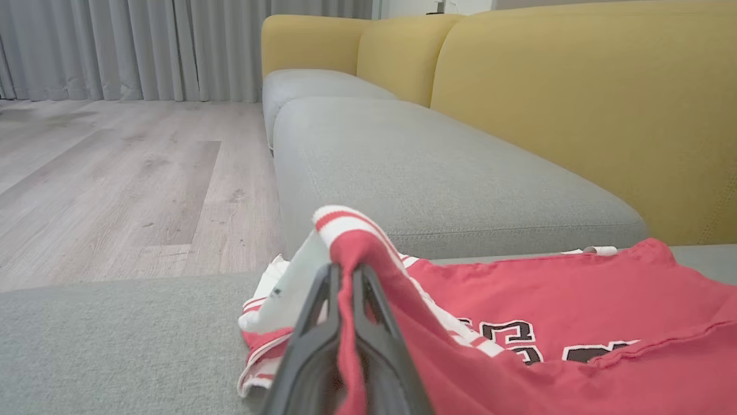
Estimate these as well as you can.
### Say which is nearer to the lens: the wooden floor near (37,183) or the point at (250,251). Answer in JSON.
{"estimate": "point at (250,251)"}

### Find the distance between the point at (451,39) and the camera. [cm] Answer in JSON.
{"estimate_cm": 144.6}

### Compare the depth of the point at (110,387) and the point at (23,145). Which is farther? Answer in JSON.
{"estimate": "point at (23,145)"}

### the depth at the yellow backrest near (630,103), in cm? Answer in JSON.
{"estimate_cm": 74.4}

